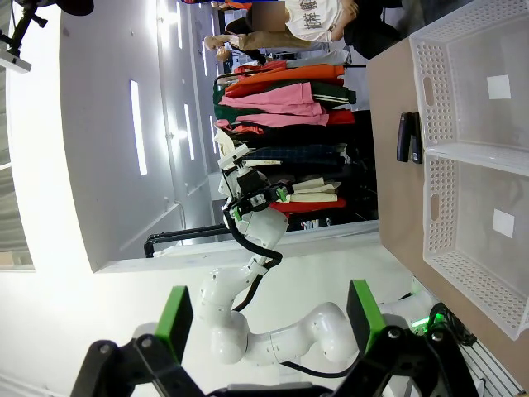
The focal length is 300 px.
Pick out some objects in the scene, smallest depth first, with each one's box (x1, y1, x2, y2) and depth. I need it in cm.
- white plastic basket: [410, 0, 529, 339]; 37.2 cm
- black garment: [344, 0, 402, 60]; 151.7 cm
- pink garment: [219, 83, 326, 116]; 166.5 cm
- dark green garment: [264, 79, 356, 109]; 167.4 cm
- orange garment: [226, 65, 345, 93]; 169.2 cm
- pink garment: [236, 113, 329, 127]; 175.7 cm
- red garment: [327, 109, 355, 125]; 176.2 cm
- red garment: [225, 78, 344, 98]; 181.3 cm
- red garment: [233, 126, 264, 134]; 185.9 cm
- black garment: [231, 124, 371, 148]; 186.1 cm
- dark green garment: [213, 86, 264, 123]; 187.4 cm
- pink garment: [215, 119, 231, 128]; 191.5 cm
- black garment: [252, 163, 344, 179]; 199.9 cm
- red garment: [270, 198, 346, 215]; 206.9 cm
- mannequin: [204, 31, 311, 50]; 258.7 cm

